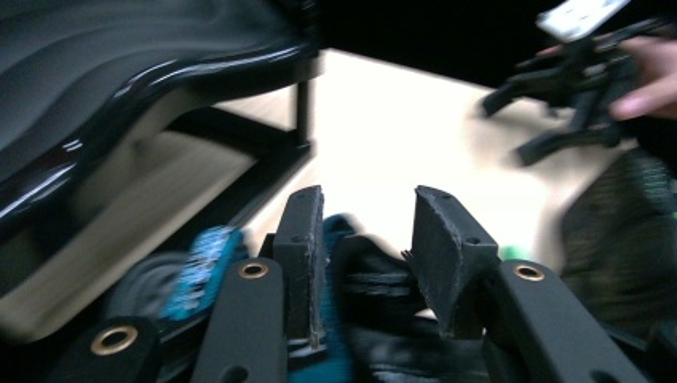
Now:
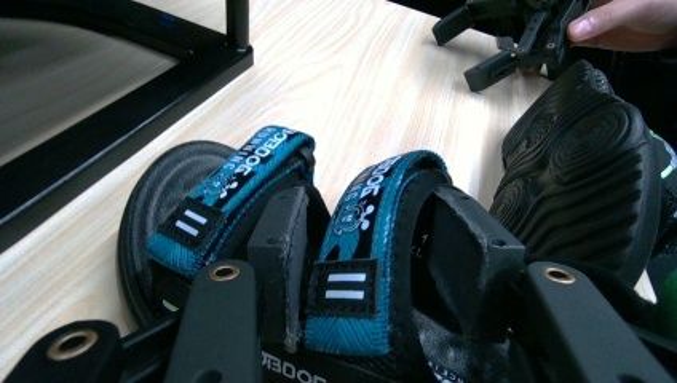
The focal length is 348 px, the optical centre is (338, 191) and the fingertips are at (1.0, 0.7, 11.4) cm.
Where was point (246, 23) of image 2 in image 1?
[309, 115]
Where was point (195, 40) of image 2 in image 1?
[265, 137]
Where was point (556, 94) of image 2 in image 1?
[610, 184]
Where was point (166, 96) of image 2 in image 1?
[244, 198]
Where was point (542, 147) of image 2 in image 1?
[599, 245]
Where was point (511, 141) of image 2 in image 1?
[568, 225]
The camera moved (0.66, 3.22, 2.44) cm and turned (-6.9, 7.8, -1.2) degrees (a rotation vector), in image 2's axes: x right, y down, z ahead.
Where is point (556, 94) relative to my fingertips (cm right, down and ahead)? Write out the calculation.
Same point in image 1: (610, 184)
Lens distortion: small
With the camera's turn undone = (610, 184) rotated by (6.9, -7.8, 1.2) degrees = (543, 149)
Disparity in y = 149 - 94 = 55 px
Pixels from centre = 149 - 191 = -42 px
Depth = (focal length * move down - pixels from centre * move ahead) / disparity = (348 * 3.22 - (-42) * 2.44) / 55 = (1120.56 - (-102.48)) / 55 = 1223.04 / 55 = 22.2 cm
Right of the camera = (x - centre x) * depth / focal length = (556 - 338) * 22.2 / 348 = 13.9 cm
Down from the camera = (y - centre y) * depth / focal length = (94 - 191) * 22.2 / 348 = -6.2 cm
Offset = (right, down, depth) - fingertips = (13.9, -6.2, 22.2) - (1.0, 0.7, 11.4) = (12.9, -6.9, 10.8) cm
Between the fingers? no
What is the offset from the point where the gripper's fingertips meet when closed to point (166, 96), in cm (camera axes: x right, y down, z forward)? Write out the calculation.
Same point in image 1: (244, 198)
Lens distortion: small
With the camera's turn undone = (244, 198) rotated by (6.9, -7.8, 1.2) degrees = (190, 153)
Disparity in y = 153 - 96 = 57 px
Pixels from centre = 153 - 191 = -38 px
Depth = (focal length * move down - pixels from centre * move ahead) / disparity = (348 * 3.22 - (-38) * 2.44) / 57 = (1120.56 - (-92.72)) / 57 = 1213.28 / 57 = 21.3 cm
Right of the camera ~ -10.7 cm
Down from the camera ~ -5.9 cm
Offset = (right, down, depth) - fingertips = (-10.7, -5.9, 21.3) - (1.0, 0.7, 11.4) = (-11.7, -6.6, 9.9) cm
Between the fingers? no
